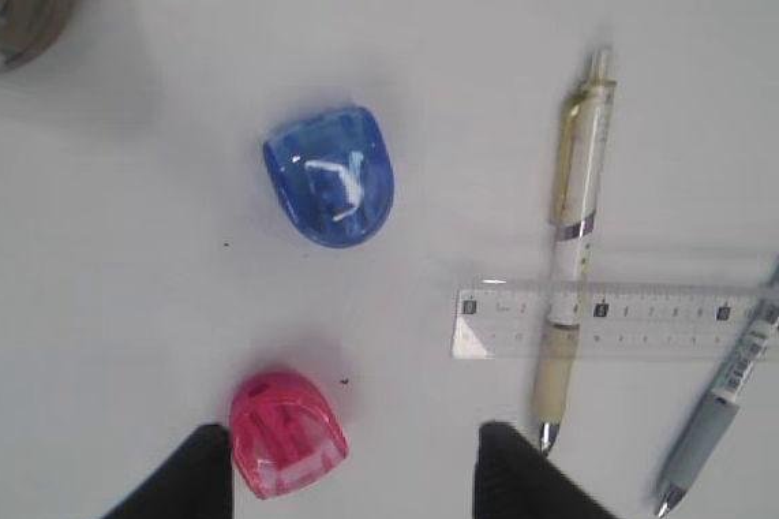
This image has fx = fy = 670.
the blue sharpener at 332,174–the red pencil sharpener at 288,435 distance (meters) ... 0.088
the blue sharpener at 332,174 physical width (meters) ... 0.036
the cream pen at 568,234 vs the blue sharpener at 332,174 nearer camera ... blue sharpener
